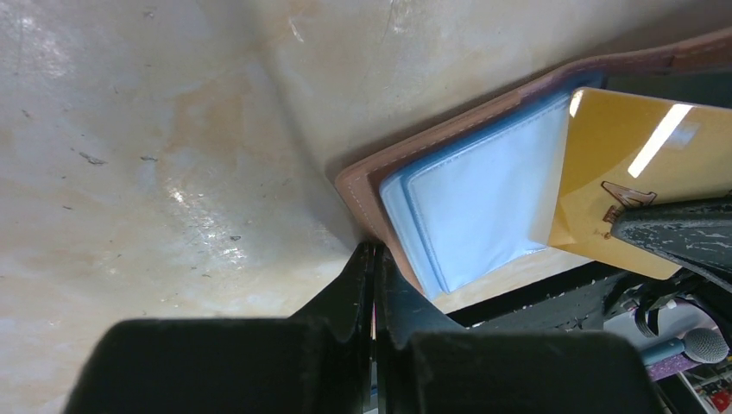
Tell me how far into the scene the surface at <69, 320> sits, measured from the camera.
12.8 cm
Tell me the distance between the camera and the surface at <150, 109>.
8.2 cm
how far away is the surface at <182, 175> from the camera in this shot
9.7 cm
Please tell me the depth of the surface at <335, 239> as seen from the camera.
13.8 cm
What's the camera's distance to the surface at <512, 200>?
13.7 cm
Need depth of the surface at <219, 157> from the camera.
9.6 cm
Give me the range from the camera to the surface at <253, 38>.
7.7 cm
